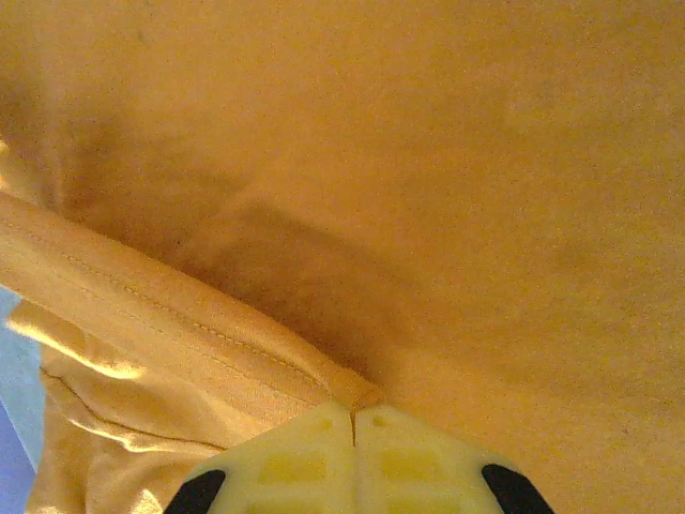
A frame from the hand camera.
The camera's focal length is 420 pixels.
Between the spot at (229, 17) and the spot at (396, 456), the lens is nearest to the spot at (396, 456).
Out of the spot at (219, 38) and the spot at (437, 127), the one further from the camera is the spot at (219, 38).
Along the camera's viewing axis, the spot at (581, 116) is 7.1 centimeters out.
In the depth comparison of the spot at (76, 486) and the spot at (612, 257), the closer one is the spot at (612, 257).
